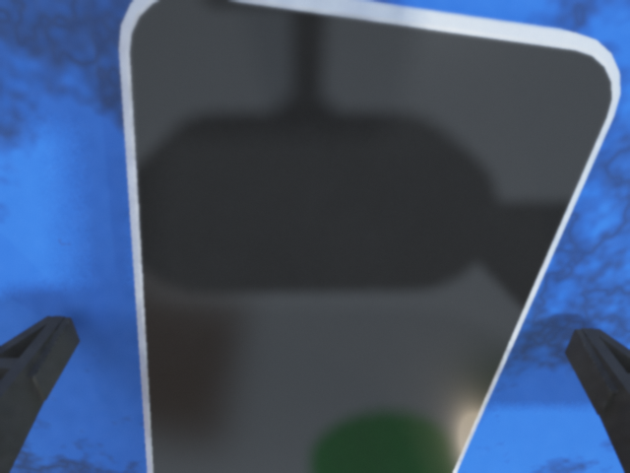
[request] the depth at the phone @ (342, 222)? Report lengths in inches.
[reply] 3.2 in
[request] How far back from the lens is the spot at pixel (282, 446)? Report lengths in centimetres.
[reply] 11.0 cm
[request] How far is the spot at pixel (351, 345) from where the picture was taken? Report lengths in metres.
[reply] 0.095 m
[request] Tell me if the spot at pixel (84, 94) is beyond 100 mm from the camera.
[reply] no
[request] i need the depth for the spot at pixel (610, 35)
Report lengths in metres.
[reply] 0.075 m
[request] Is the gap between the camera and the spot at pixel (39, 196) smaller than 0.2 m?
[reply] yes
